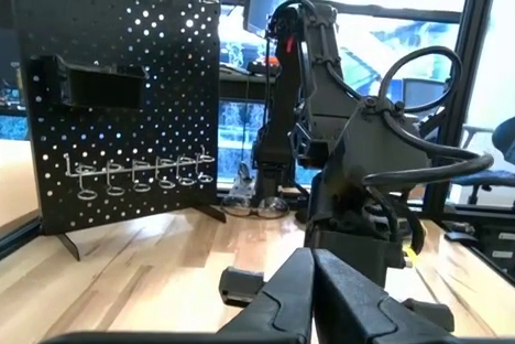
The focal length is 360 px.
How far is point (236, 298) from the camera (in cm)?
28.2
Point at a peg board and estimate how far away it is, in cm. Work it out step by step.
Location: (154, 34)
Edges: (28, 116), (217, 116)
Span in pixels = 217 − 28 = 189 px
Physical span ≈ 28.3 cm
Depth = focal length × physical span ÷ span in pixels = 360 × 28.3 ÷ 189 = 53.9 cm
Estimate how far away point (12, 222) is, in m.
0.609
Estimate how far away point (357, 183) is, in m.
0.259
